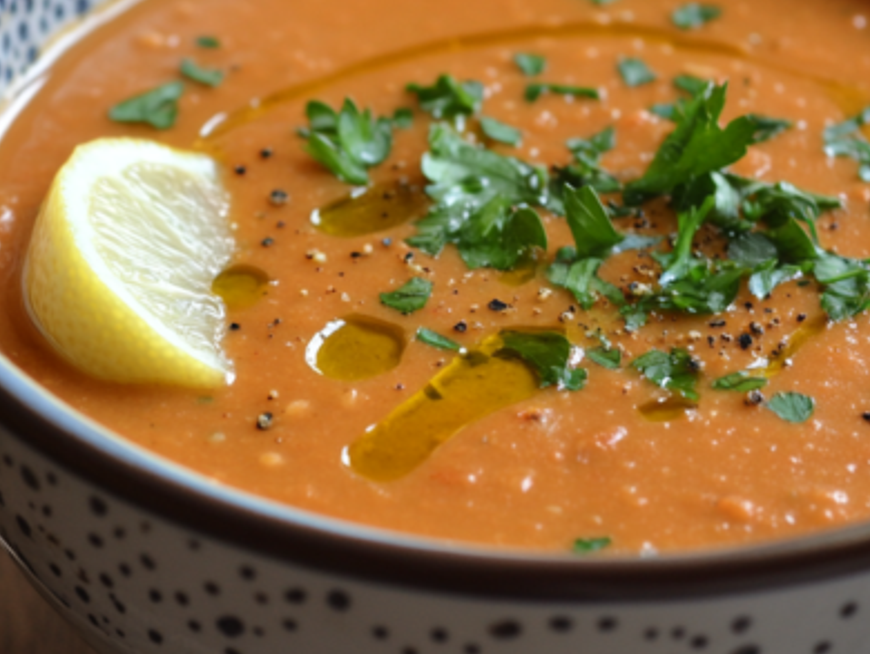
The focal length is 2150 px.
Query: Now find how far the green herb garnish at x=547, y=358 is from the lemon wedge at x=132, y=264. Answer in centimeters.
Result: 6cm
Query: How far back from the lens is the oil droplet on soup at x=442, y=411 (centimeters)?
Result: 31cm
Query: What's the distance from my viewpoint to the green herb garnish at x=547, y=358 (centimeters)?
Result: 31cm
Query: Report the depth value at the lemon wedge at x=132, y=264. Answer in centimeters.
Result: 32cm
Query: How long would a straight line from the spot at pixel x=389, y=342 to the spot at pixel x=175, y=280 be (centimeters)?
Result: 4cm
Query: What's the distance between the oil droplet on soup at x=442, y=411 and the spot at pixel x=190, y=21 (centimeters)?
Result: 12cm
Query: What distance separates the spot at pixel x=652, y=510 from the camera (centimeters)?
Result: 29cm
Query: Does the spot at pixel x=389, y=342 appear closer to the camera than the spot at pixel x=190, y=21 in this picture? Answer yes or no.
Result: yes
